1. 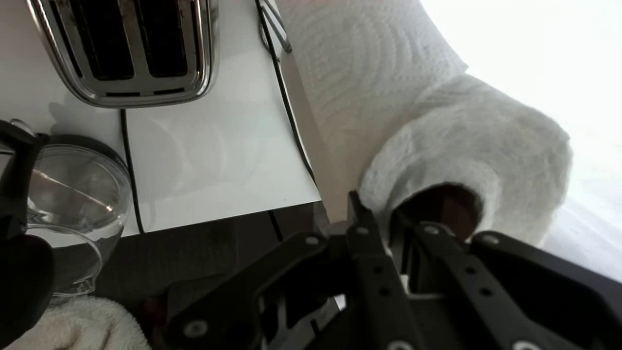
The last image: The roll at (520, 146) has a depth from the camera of 5.4 in.
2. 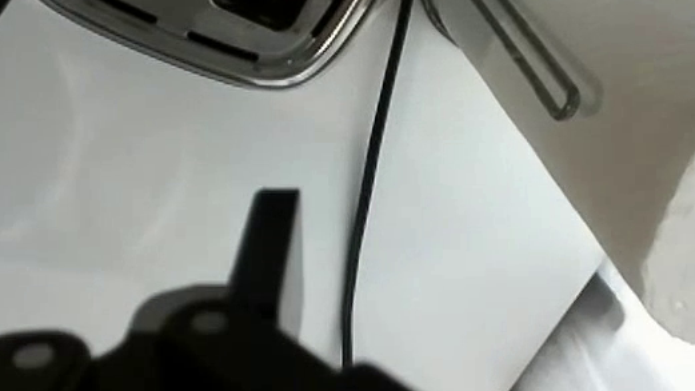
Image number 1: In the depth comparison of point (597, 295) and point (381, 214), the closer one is point (597, 295).
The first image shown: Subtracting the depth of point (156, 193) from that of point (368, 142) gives -18.7 in.
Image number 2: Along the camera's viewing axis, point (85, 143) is 23.7 in out.
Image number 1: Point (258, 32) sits 21.1 in from the camera.
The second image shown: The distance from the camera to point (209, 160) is 24.6 in.
